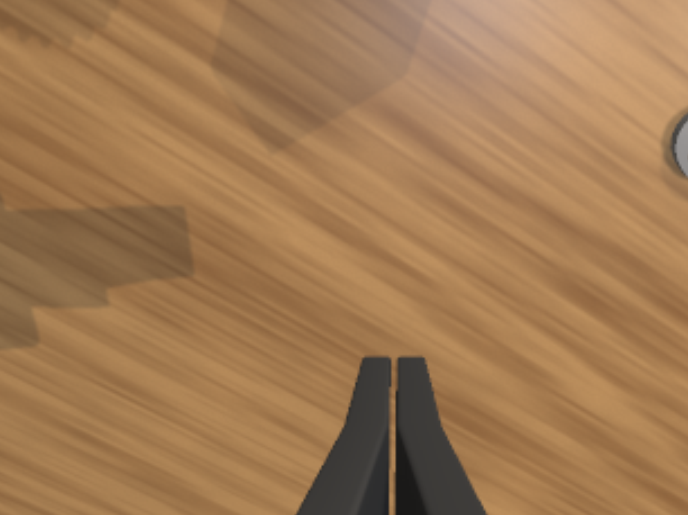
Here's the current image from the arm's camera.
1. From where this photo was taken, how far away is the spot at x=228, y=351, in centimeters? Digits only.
21.9
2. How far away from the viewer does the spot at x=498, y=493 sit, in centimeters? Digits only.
23.8
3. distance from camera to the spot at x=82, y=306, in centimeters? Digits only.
21.6
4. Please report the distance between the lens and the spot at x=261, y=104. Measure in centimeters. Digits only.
17.8
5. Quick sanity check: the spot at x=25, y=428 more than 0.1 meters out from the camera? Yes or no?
Yes
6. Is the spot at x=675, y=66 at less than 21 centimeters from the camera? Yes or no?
Yes
